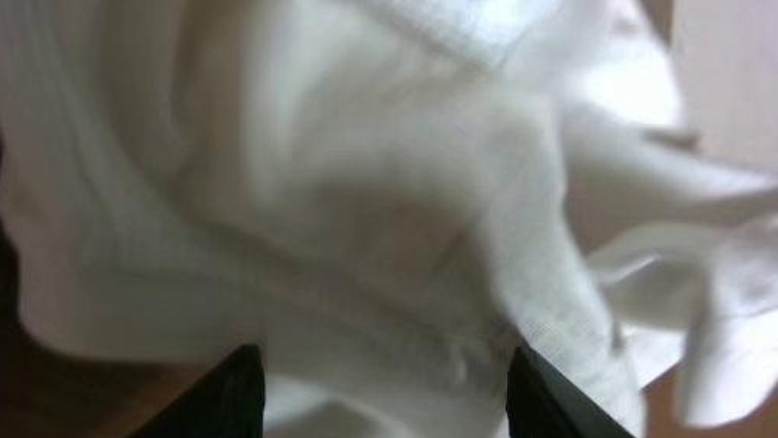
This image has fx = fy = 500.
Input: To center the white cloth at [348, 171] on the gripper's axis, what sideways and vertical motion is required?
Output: Shift 0.007m left and 0.039m up.
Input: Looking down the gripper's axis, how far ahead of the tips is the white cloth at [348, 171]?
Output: 0.011m or so.
